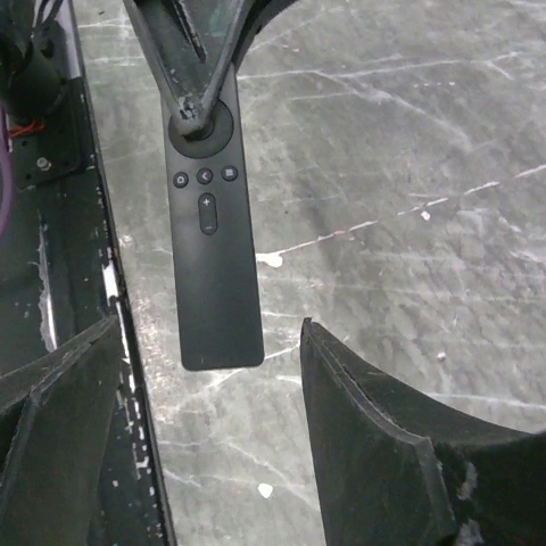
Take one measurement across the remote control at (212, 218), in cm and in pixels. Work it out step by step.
Real span: about 3.7 cm
Edges: (171, 222), (249, 215)
Span in pixels = sqrt((249 - 171)^2 + (222 - 215)^2) = 78 px
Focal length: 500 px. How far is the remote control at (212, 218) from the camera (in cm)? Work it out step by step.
Distance from the camera = focal length * real span / span in pixels = 500 * 3.7 / 78 = 23.7 cm
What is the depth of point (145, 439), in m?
0.386
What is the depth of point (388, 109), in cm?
43.2
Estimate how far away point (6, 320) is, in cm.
43.8
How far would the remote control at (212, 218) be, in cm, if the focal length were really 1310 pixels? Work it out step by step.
Distance from the camera = focal length * real span / span in pixels = 1310 * 3.7 / 78 = 62.1 cm
